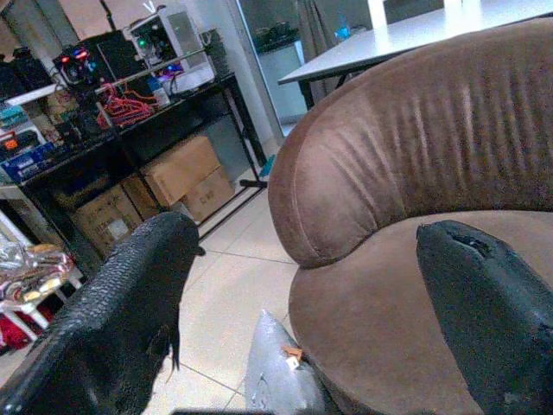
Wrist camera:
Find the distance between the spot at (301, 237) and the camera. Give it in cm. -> 79.0
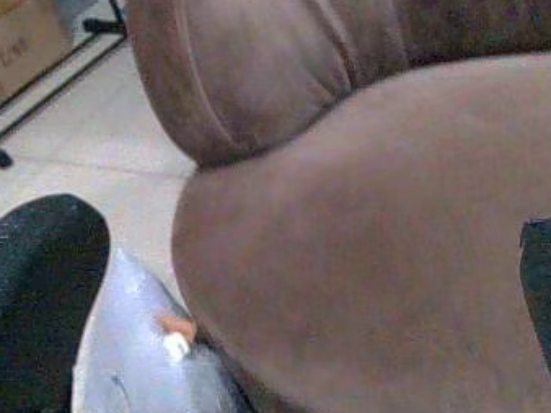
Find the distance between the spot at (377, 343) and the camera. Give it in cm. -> 52.7
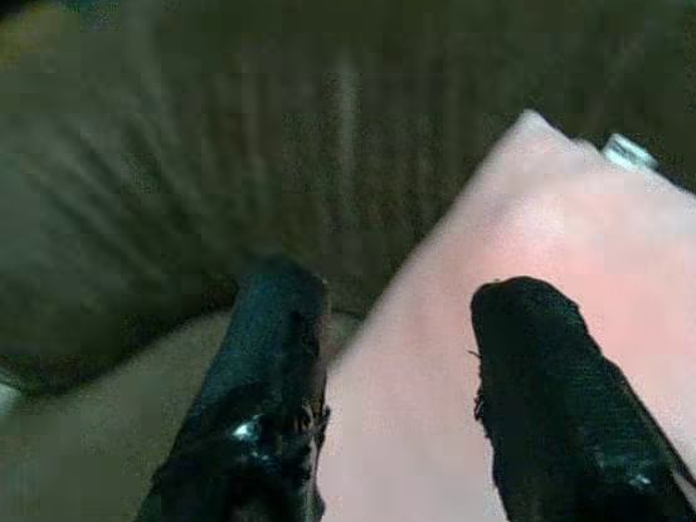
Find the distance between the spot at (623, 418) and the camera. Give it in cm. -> 6.0
